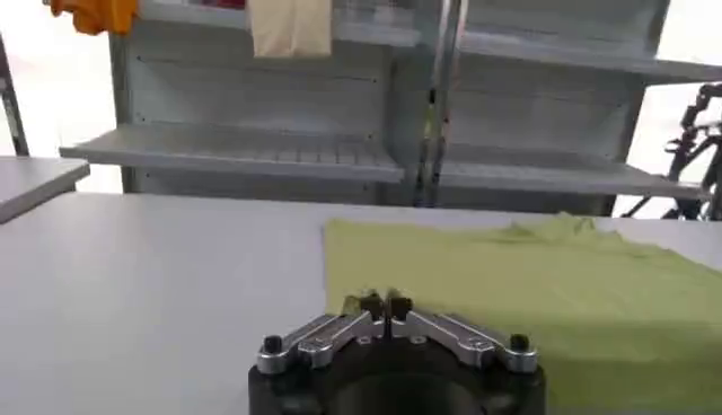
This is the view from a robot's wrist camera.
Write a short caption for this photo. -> Robot gripper facing green fabric on a table
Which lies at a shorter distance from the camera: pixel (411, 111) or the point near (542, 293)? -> The point near (542, 293).
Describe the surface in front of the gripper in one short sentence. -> It is a smooth, white tabletop.
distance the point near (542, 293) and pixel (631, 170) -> Approximately 50.6 inches.
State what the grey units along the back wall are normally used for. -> storing or displaying items
